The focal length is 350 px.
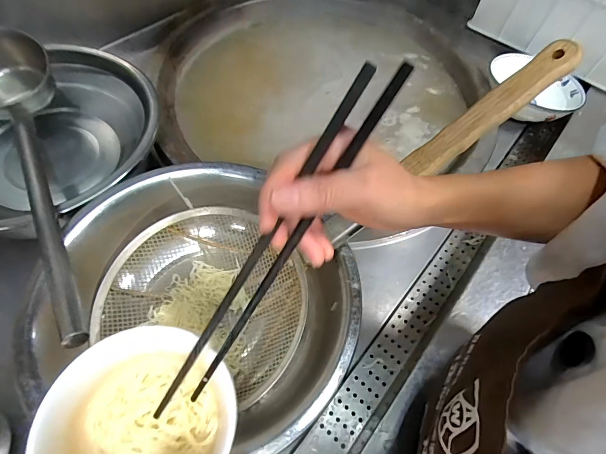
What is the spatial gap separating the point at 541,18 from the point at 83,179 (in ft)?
3.35

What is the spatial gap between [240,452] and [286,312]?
17.5 cm

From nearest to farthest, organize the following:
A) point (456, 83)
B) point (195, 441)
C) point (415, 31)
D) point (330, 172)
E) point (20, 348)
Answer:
point (330, 172) < point (195, 441) < point (20, 348) < point (456, 83) < point (415, 31)

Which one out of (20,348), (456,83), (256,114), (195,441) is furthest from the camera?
(456,83)

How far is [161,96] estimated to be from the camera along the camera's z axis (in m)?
0.70

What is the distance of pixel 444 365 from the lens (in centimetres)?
46.6

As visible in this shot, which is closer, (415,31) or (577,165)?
(577,165)

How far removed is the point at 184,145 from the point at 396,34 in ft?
2.05

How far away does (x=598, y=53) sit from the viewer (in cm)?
76.2

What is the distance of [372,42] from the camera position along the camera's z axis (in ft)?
3.04

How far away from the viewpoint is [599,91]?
31.40 inches

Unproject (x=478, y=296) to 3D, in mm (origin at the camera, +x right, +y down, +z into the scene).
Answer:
(259, 103, 523)

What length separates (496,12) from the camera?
0.83 m

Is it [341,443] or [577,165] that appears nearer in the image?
[577,165]

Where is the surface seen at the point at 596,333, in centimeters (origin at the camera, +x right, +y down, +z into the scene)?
(16.4, 6.0, 19.8)

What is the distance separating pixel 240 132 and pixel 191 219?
245mm

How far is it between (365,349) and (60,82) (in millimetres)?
699

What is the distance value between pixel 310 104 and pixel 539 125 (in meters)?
0.53

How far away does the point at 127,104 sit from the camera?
64.3 cm

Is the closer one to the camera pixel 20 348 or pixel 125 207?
pixel 20 348

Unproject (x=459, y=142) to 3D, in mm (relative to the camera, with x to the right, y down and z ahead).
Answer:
(175, -95, 396)

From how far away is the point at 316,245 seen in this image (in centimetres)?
23.6

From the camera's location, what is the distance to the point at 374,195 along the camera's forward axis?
207 mm
